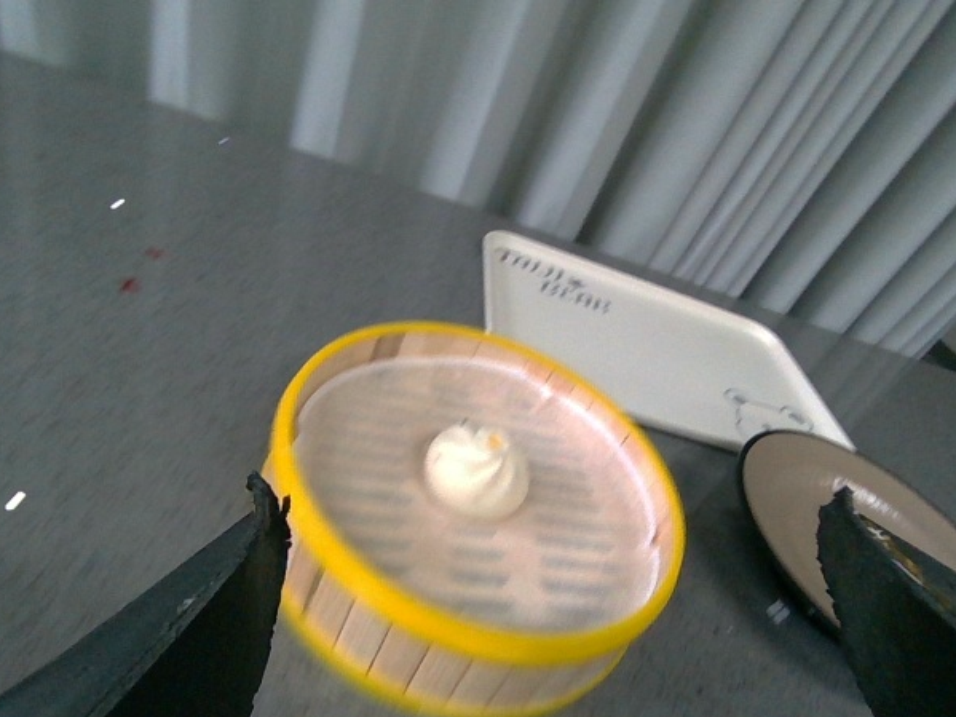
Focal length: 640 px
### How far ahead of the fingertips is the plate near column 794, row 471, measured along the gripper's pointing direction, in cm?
approx. 31 cm

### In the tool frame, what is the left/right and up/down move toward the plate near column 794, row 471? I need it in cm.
22 cm right, 22 cm down

